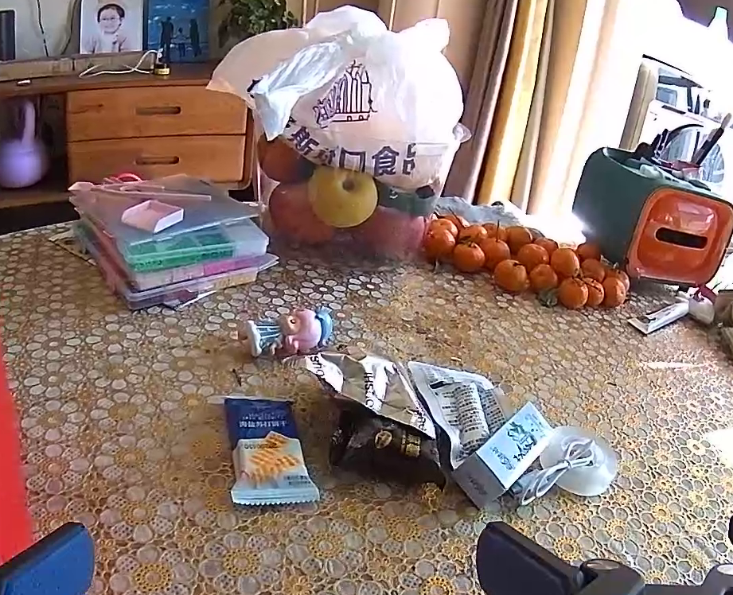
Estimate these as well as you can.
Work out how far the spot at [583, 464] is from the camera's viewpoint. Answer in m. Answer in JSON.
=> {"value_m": 0.382}
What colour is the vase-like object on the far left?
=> Light purple
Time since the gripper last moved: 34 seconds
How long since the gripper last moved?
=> 34 seconds
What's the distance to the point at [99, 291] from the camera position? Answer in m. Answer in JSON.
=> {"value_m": 0.493}
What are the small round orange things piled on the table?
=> Mandarins or similar citrus fruit
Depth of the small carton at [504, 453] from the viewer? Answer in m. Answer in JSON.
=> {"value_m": 0.345}
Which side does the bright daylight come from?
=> The right side
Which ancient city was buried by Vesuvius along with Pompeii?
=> Herculaneum was also buried when Vesuvius erupted in AD 79.
